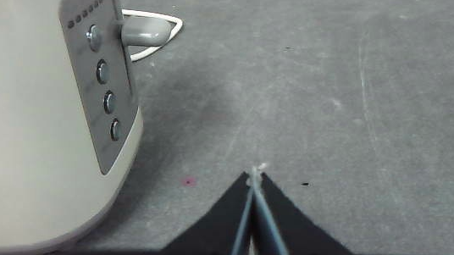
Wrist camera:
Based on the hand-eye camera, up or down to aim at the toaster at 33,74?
Up.
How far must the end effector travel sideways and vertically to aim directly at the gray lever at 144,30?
2.9 in left, 1.1 in up.
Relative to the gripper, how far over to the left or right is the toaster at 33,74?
4.0 in left.
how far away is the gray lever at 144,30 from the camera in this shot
9.8 in.
